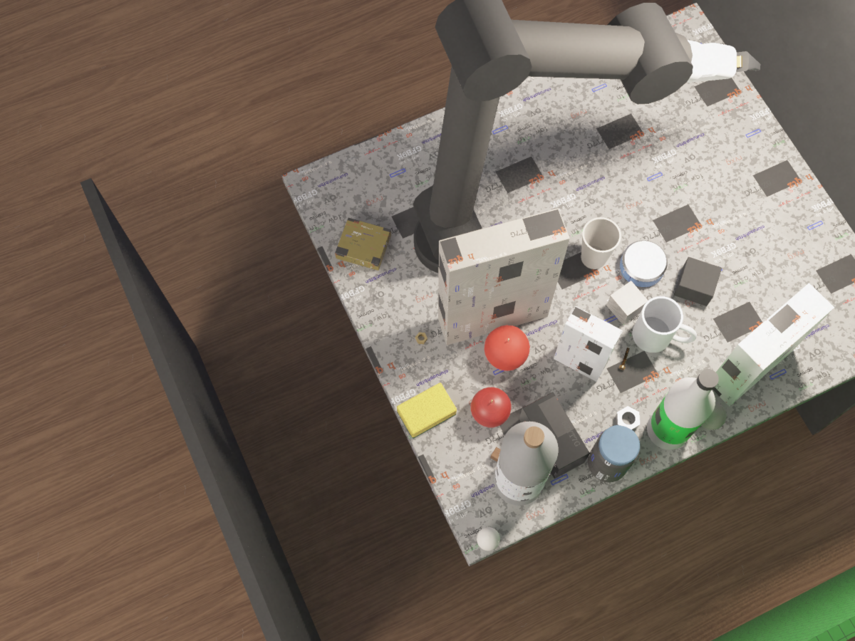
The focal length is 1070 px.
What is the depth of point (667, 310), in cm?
193.4
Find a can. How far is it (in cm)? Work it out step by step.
Location: (643, 263)
Opposite edges: (633, 283), (654, 242)
Apparent span = √((654 − 633)² + (283 − 242)²) = 46 px
True span ≈ 9.0 cm
Depth = focal length × true span ÷ apparent span = 1070 × 9.0 ÷ 46 = 209.3 cm
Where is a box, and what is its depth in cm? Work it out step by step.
Location: (499, 275)
Opposite edges: (438, 294), (563, 260)
Apparent span = √((563 − 438)² + (294 − 260)²) = 130 px
True span ≈ 21.7 cm
Depth = focal length × true span ÷ apparent span = 1070 × 21.7 ÷ 130 = 178.6 cm
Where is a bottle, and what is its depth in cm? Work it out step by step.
Location: (682, 410)
Opposite edges: (667, 393), (702, 422)
Apparent span = √((702 − 667)² + (422 − 393)²) = 45 px
True span ≈ 7.3 cm
Depth = focal length × true span ÷ apparent span = 1070 × 7.3 ÷ 45 = 173.6 cm
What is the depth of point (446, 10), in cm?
145.5
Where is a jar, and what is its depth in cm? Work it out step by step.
Location: (613, 454)
Opposite edges: (595, 441), (631, 465)
Apparent span = √((631 − 595)² + (465 − 441)²) = 43 px
True span ≈ 6.9 cm
Depth = focal length × true span ÷ apparent span = 1070 × 6.9 ÷ 43 = 171.7 cm
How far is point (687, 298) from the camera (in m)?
1.991
